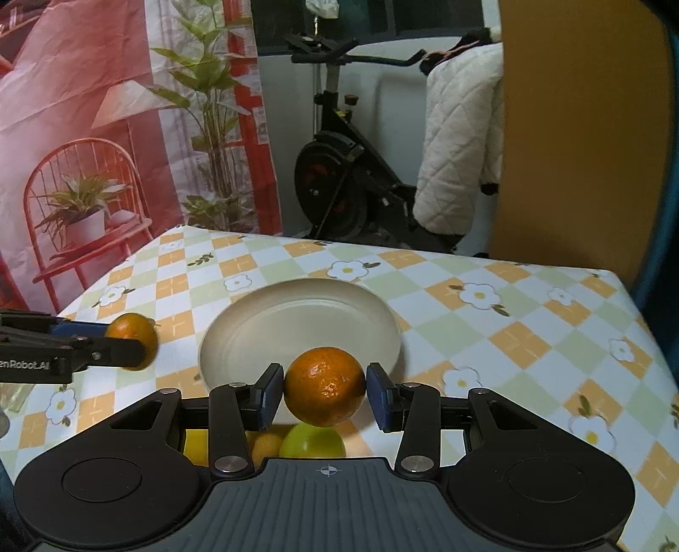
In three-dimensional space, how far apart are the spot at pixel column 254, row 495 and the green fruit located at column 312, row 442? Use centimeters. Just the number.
16.0
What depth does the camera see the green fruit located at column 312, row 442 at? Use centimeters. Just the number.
19.4
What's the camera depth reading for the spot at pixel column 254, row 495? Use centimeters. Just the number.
4.6
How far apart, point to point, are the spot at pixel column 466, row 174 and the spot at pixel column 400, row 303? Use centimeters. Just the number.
48.4
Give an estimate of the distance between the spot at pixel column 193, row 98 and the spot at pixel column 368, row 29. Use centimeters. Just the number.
100.7
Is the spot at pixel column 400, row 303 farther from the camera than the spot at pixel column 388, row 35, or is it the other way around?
spot at pixel column 388, row 35
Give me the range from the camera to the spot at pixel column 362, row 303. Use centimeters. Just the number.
34.8
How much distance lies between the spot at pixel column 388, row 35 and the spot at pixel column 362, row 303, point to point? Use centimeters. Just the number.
147.8
